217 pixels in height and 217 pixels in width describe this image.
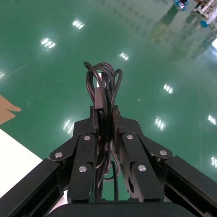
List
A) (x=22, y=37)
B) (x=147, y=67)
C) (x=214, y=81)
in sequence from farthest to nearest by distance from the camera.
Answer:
(x=214, y=81) > (x=147, y=67) > (x=22, y=37)

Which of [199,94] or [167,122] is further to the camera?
[199,94]

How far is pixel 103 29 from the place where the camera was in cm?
108.4

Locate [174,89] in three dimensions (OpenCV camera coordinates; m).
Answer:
(0.359, -0.105, 1.119)

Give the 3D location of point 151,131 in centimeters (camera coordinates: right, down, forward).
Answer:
(16.1, 8.7, 76.6)

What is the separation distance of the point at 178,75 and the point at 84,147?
1.274 metres

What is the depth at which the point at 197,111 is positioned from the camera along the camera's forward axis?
109.8cm

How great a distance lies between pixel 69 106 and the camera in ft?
1.953

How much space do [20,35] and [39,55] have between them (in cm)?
10.8

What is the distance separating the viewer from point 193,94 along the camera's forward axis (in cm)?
121.4

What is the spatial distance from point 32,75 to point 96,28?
23.19 inches

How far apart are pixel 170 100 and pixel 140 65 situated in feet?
0.781

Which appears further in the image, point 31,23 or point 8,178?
point 31,23

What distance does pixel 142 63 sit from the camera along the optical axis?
3.604 ft

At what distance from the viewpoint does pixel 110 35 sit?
3.555 ft

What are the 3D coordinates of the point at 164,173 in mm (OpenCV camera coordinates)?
(27, 32, 99)

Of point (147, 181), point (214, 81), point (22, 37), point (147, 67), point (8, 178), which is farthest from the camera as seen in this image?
point (214, 81)

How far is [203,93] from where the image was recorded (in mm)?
1302

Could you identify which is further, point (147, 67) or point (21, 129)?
point (147, 67)

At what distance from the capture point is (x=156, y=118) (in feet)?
2.751

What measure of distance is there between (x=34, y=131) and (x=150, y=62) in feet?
2.853

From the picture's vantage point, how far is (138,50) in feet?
3.880

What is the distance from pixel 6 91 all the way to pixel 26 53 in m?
0.194
